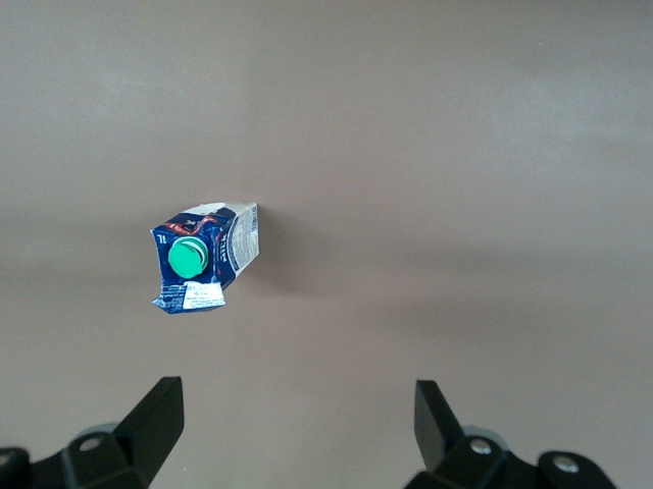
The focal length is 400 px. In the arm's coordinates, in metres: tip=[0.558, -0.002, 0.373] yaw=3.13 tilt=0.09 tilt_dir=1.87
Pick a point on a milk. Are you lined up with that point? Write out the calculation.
Milk: pixel (199, 261)
Going straight down, the gripper lands at: (310, 235)
Gap right in the picture ≈ -0.090 m
Gap up in the picture ≈ 0.015 m (measured parallel to the ground, though from here the point appears below the landing spot)
Picture right, in the arm's axes = (cos(yaw), sin(yaw)) = (cos(3.13), sin(3.13)) = (-1.000, 0.012)
Picture up, in the arm's axes = (-sin(yaw), cos(yaw)) = (-0.012, -1.000)
Move = gap right × picture right + gap up × picture up = -0.090 × (-1.000, 0.012) + 0.015 × (-0.012, -1.000) = (0.090, -0.016) m
New position = tip + move = (0.558, -0.002) + (0.090, -0.016) = (0.648, -0.018) m
Length of the move = √(0.090² + (-0.016)²) = 0.091 m
Lined up (within 0.02 m)? 0.091 ≥ 0.02, so no
